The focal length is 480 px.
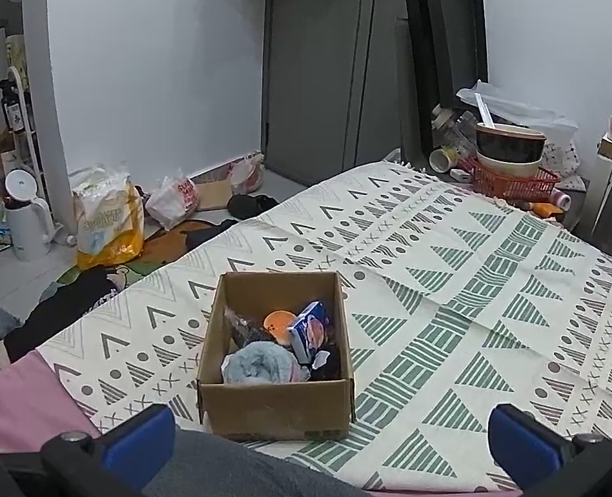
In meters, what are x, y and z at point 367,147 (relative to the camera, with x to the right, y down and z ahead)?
(0.224, -0.376, 1.749)

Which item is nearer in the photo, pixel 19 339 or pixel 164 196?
pixel 19 339

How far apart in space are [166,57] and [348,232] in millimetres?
1094

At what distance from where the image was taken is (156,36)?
1476 millimetres

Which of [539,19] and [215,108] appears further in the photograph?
[215,108]

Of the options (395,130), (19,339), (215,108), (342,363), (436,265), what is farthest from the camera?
(215,108)

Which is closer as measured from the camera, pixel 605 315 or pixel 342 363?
pixel 342 363

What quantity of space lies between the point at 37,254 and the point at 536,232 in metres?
1.516

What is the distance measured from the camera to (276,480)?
11.45 inches

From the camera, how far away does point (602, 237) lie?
119.3cm

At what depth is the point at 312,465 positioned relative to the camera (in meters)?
0.449

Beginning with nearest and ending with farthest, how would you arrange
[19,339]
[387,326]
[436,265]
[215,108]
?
[387,326], [436,265], [19,339], [215,108]

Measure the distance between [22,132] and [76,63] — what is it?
41.7 cm

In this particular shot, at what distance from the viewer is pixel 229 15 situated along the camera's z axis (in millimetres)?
1663

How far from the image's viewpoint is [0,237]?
150.2 centimetres

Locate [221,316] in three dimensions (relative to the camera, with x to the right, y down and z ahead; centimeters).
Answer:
(-10.5, 8.3, 58.7)

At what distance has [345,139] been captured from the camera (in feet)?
5.918

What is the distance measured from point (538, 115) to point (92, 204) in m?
1.264

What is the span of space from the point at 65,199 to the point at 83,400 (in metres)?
1.195

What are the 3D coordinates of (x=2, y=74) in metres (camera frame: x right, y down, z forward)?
(-1.584, -0.939, 2.027)

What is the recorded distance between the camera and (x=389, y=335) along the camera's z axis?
2.115 feet

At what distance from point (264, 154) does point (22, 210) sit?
107.1 centimetres

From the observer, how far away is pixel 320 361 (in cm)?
55.7
